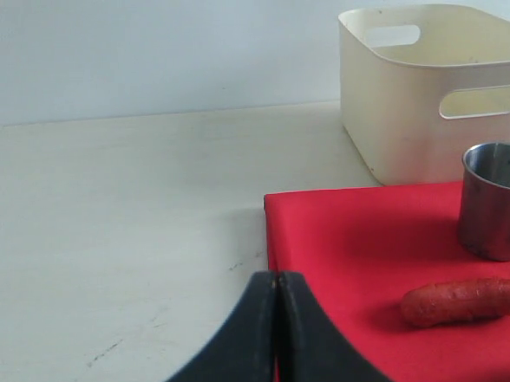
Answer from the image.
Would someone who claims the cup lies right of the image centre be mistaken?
no
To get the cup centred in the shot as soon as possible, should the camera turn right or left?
right
